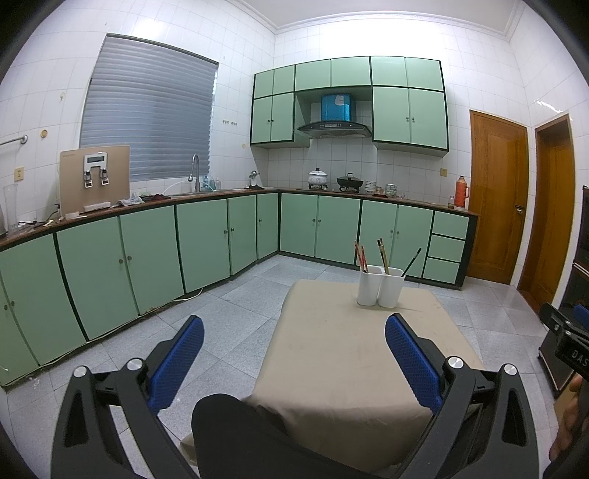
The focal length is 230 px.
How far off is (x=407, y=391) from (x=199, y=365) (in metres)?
1.016

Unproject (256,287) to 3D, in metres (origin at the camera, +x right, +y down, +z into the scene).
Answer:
(-0.328, 0.313, 1.911)

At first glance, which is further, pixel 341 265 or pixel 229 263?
pixel 341 265

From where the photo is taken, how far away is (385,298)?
27.75 inches

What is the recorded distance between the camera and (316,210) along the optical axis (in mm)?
2391

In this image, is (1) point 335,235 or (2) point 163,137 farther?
(1) point 335,235

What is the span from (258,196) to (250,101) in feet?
4.796

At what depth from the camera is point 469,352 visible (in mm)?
447

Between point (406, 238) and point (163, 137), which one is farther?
point (406, 238)

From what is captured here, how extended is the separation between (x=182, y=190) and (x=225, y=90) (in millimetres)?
1335

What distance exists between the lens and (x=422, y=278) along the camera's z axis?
201.4 cm

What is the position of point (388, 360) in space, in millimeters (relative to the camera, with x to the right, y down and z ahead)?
(231, 268, 472)

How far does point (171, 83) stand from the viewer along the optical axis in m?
1.482

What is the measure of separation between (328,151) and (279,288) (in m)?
1.849

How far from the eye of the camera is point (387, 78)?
1677 millimetres

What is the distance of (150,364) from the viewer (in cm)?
7.3

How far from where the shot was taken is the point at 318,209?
2.370m

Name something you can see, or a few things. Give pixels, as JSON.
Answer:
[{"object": "dark trouser knee", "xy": [236, 431]}]
